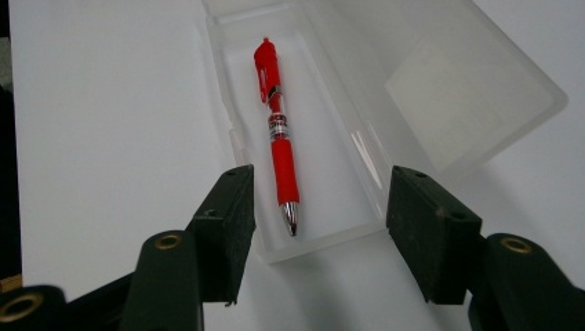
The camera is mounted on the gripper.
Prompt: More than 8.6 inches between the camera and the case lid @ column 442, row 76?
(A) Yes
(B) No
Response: B

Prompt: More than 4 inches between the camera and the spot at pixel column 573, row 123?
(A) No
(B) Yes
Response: B

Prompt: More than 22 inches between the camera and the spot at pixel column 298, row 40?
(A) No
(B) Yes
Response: A

